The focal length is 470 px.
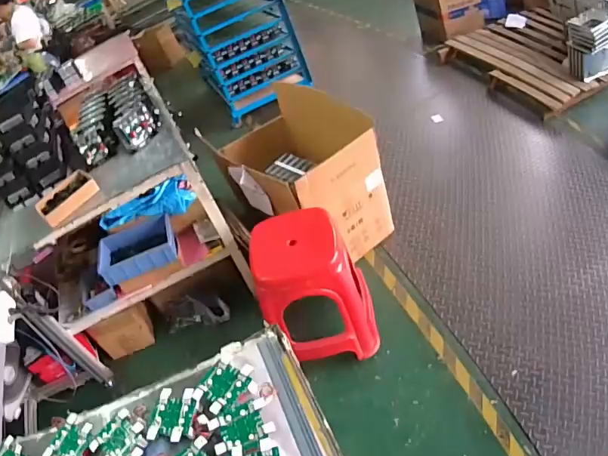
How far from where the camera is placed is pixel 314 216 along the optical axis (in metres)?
1.453

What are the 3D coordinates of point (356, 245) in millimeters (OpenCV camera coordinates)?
(220, 73, 1951)

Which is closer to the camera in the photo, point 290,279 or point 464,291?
point 290,279

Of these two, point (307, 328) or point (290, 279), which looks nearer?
point (290, 279)

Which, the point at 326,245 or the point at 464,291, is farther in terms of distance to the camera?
the point at 464,291

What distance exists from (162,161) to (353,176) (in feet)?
2.336

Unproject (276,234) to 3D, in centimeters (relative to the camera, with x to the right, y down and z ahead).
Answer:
(-8.7, 1.9, 146.6)

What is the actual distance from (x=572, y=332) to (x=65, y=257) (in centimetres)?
214.4

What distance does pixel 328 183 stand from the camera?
1.666 m

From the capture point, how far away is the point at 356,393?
5.121 ft

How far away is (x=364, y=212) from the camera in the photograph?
1.865 m

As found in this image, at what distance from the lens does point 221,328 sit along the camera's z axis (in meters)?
1.924

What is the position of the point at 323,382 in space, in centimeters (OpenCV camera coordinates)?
(8.4, 56.3, 164.3)

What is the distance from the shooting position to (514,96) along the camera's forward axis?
2645 millimetres

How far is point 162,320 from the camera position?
1.912 meters

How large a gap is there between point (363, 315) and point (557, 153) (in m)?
1.493

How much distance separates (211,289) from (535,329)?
129.2 centimetres

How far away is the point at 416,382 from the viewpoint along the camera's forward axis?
1511mm

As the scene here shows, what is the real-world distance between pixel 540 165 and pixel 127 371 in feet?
7.347

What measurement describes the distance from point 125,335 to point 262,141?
1.143 m

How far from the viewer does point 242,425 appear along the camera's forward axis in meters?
0.697
